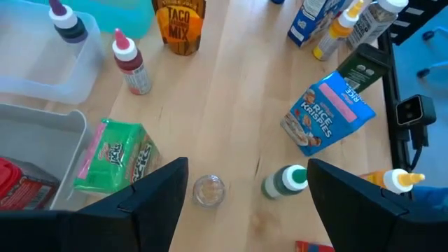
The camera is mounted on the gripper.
Determine whether the red-capped bottle at (127,52) is wider than 16 mm.
1. No
2. Yes
Answer: 2. Yes
distance from camera to the red-capped bottle at (127,52)?
1. 282 mm
2. 529 mm
Answer: 1. 282 mm
Checking: how far is the green-lidded jar at (285,183) from the brown taco-mix packet at (179,13)?
1. 281 mm
2. 31 mm
3. 135 mm
4. 65 mm
Answer: 1. 281 mm
Quick one: depth of the brown taco-mix packet?
1. 335 mm
2. 605 mm
Answer: 1. 335 mm
